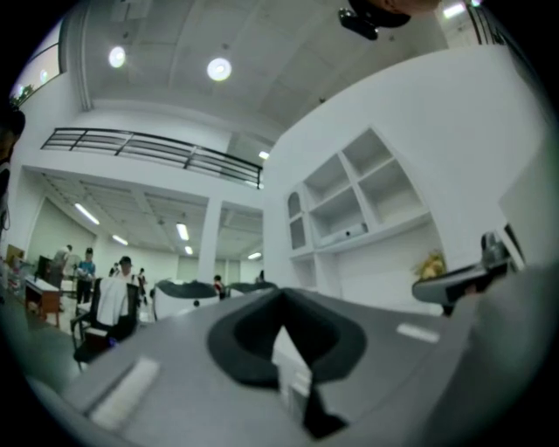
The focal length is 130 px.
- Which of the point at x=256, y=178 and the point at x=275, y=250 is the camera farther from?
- the point at x=256, y=178
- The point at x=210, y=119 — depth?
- 2.73 meters
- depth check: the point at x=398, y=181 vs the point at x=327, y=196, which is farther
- the point at x=327, y=196
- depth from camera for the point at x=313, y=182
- 1.13 meters
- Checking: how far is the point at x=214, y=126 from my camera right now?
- 2.93 meters
